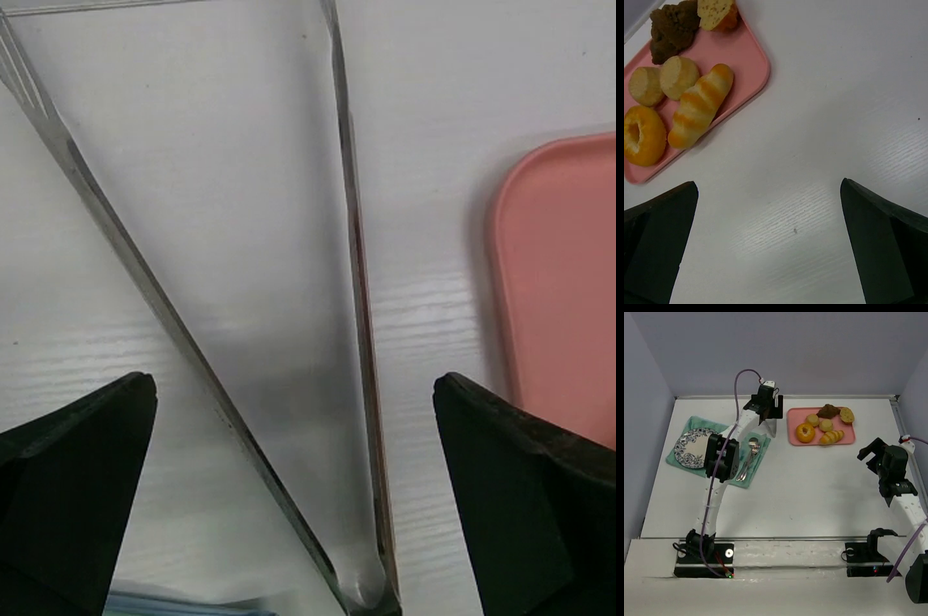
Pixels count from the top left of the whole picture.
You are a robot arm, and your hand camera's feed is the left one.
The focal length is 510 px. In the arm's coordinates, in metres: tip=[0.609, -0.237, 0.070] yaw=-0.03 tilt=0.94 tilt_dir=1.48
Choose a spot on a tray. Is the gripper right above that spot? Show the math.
Tray: pixel (584, 261)
Where the gripper would land: (288, 369)
Error right in the image ≈ 0.119 m
Error up in the image ≈ 0.042 m
Image right, in the arm's axes = (cos(yaw), sin(yaw)) = (cos(-0.03), sin(-0.03)) = (1.000, -0.030)
Image up, in the arm's axes = (-sin(yaw), cos(yaw)) = (0.030, 1.000)
Move = error right × image right + error up × image up = 0.119 × (1.000, -0.030) + 0.042 × (0.030, 1.000) = (0.120, 0.038) m
New position = tip + move = (0.609, -0.237) + (0.120, 0.038) = (0.729, -0.199) m
Length of the move = √(0.120² + 0.038²) = 0.126 m
Lined up (within 0.02 m)? 0.126 ≥ 0.02, so no
